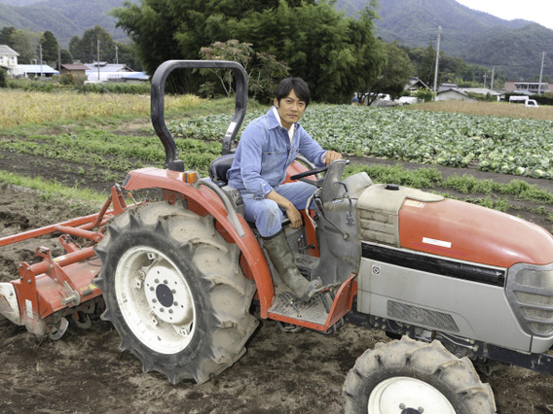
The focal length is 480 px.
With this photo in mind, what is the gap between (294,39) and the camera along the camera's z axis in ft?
106

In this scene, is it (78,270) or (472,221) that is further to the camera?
(78,270)

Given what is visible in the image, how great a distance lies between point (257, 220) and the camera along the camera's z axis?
2.91 meters

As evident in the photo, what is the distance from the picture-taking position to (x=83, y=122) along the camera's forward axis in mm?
15642

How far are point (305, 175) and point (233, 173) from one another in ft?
1.70

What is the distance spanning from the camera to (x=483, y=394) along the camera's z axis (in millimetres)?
2150

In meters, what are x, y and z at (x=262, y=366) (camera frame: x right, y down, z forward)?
(-0.10, 1.09, 3.30)

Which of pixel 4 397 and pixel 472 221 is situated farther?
pixel 4 397

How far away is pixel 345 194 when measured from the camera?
278 cm

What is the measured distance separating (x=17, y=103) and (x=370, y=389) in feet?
66.9

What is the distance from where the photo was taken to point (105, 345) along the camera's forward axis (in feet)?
11.8

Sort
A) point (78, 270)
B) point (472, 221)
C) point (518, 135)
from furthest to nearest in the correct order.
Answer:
1. point (518, 135)
2. point (78, 270)
3. point (472, 221)

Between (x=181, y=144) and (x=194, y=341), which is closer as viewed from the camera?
(x=194, y=341)

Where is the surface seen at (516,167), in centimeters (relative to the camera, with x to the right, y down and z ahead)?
(490, -81, 977)

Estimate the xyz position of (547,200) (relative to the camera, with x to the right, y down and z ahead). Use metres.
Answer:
(4.26, -0.10, 7.51)

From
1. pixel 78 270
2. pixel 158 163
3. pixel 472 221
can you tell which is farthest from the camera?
pixel 158 163

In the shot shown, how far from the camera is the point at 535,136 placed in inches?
561

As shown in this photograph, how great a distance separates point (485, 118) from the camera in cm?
2043

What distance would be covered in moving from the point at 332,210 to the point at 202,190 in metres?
0.83

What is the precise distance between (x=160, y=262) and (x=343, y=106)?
2320 centimetres

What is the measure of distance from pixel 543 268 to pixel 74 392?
2774mm

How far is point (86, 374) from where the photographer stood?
3.22 m

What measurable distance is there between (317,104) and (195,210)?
89.3ft
